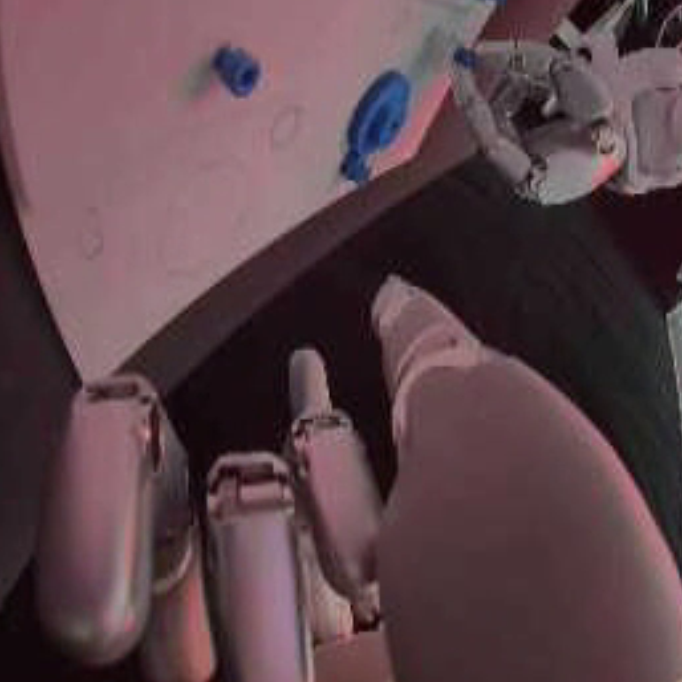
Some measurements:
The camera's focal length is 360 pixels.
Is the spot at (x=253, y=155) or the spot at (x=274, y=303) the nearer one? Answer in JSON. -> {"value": "spot at (x=253, y=155)"}
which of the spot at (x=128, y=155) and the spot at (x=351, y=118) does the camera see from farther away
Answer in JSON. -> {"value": "spot at (x=351, y=118)"}
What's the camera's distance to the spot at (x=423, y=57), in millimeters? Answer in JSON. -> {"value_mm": 266}
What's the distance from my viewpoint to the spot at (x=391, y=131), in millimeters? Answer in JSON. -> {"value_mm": 272}
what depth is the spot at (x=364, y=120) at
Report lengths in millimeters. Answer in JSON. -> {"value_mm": 250}
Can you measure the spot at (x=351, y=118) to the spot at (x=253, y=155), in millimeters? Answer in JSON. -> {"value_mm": 91}
